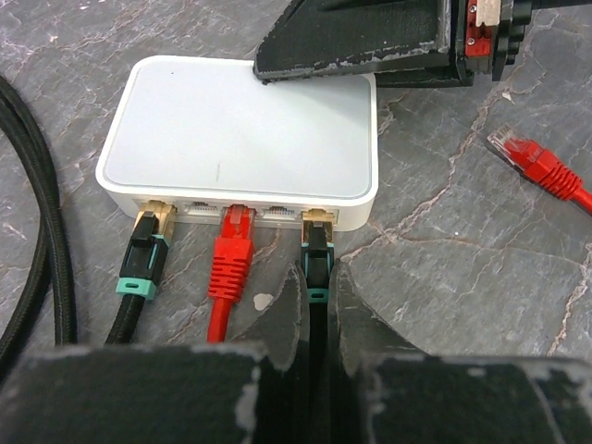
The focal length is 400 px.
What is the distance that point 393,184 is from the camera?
0.172m

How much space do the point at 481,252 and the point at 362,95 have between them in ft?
0.264

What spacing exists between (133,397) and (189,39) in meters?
0.217

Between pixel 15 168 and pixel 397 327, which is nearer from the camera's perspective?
pixel 397 327

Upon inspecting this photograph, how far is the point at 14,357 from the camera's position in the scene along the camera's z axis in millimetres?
143

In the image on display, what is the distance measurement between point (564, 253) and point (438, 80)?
0.089 meters

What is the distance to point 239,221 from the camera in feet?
0.498

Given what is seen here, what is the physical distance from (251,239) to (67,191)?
0.082m

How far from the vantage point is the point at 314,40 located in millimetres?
148

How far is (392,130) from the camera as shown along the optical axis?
18.5cm

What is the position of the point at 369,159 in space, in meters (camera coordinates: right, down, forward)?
(0.028, -0.024, 0.150)

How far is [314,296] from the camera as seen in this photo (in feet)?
0.355

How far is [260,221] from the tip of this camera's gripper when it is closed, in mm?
33

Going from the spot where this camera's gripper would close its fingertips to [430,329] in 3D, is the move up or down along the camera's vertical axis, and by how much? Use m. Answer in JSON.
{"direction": "down", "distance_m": 0.021}

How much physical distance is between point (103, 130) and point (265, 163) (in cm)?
8.6

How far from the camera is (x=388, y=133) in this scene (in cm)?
18.4

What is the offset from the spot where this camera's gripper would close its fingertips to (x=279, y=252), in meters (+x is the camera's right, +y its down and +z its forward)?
(-0.016, -0.007, 0.010)

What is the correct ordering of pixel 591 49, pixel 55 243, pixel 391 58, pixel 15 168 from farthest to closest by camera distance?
1. pixel 591 49
2. pixel 15 168
3. pixel 55 243
4. pixel 391 58

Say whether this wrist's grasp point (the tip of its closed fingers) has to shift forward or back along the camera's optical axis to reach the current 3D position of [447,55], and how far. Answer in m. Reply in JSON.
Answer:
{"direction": "back", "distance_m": 0.025}

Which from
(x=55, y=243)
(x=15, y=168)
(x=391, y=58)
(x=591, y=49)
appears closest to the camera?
(x=391, y=58)

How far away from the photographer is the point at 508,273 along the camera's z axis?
0.500 feet

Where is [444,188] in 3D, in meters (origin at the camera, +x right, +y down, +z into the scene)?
(0.065, -0.015, 0.170)

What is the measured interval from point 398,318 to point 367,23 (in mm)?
105

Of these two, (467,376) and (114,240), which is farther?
(114,240)

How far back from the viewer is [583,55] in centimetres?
20.8

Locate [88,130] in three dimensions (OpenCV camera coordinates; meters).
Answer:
(-0.093, -0.041, 0.188)

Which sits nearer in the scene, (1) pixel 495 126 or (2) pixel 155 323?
(2) pixel 155 323
